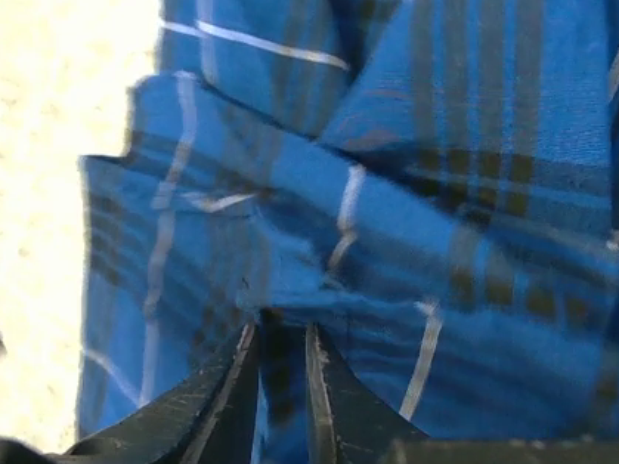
Q1. Depth estimate for the spot at (x=534, y=265), please. Give it in cm. Roughly is fine.
A1. The distance between the lens and the spot at (x=534, y=265) is 16 centimeters.

Q2. Under 30 centimeters from the camera, the spot at (x=517, y=114)? Return a boolean.
A2. true

Q3. What distance is the spot at (x=339, y=370) from the camera at? Give it in cm. Roughly is fine.
A3. The spot at (x=339, y=370) appears at a camera distance of 11 centimeters.

Q4. What distance is the spot at (x=114, y=120) from the camera at? Give it in cm. Roughly is fine.
A4. By my estimate, the spot at (x=114, y=120) is 31 centimeters from the camera.

Q5. Report the point-to-point distance between the spot at (x=517, y=114) and the spot at (x=534, y=265). Give it in cm. Roughly is fine.
A5. A straight line from the spot at (x=517, y=114) to the spot at (x=534, y=265) would be 4 centimeters long.

Q6. Distance of the spot at (x=80, y=219) from the lens? Give it in cm. Roughly is fine.
A6. The distance between the lens and the spot at (x=80, y=219) is 35 centimeters.

Q7. Based on this photo, what's the distance between the spot at (x=80, y=219) and the spot at (x=423, y=169)? Give it in cm. Roughly is fine.
A7. Between the spot at (x=80, y=219) and the spot at (x=423, y=169), the distance is 24 centimeters.

Q8. What's the range from the camera to the spot at (x=423, y=169)? Give it in cm. Roughly is fine.
A8. The spot at (x=423, y=169) sits 18 centimeters from the camera.

